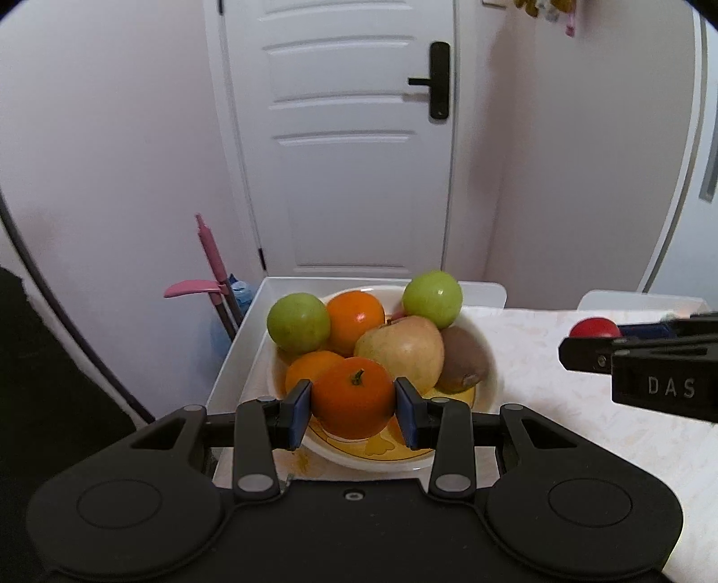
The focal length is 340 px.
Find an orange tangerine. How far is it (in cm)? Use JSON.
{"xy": [354, 397], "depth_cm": 13.0}
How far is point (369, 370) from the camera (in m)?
0.14
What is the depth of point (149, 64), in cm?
57.0
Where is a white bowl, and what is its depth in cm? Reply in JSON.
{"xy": [491, 367], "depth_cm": 26.8}
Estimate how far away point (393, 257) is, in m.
1.35
